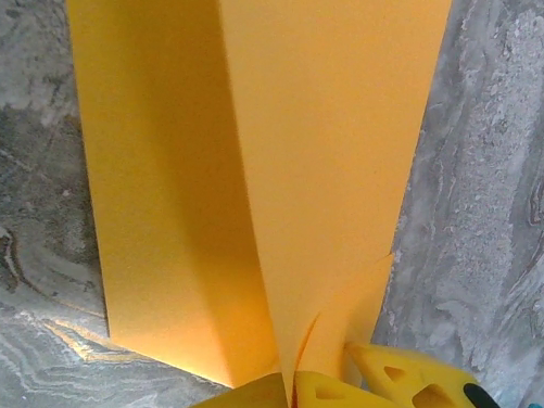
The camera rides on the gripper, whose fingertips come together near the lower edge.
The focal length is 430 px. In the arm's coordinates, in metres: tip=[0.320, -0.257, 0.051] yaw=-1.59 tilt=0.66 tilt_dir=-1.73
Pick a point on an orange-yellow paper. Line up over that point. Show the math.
Orange-yellow paper: at (253, 104)
Spot straight below the gripper: (242, 341)
Offset right in the picture ≈ 0.008 m
Offset up in the picture ≈ 0.058 m
Picture right, in the arm's axes = (cos(yaw), sin(yaw)) = (cos(-1.59), sin(-1.59)) = (-0.019, -1.000)
Picture up, in the arm's axes = (-sin(yaw), cos(yaw)) = (1.000, -0.019)
Move = offset right × picture right + offset up × picture up = 0.008 × (-0.019, -1.000) + 0.058 × (1.000, -0.019) = (0.058, -0.009) m
Goal = tip + move = (0.320, -0.257) + (0.058, -0.009) = (0.378, -0.266) m
Distance to move = √(0.058² + (-0.009)²) = 0.059 m
Lined up to begin with (within 0.02 m)? 0.059 ≥ 0.02, so no
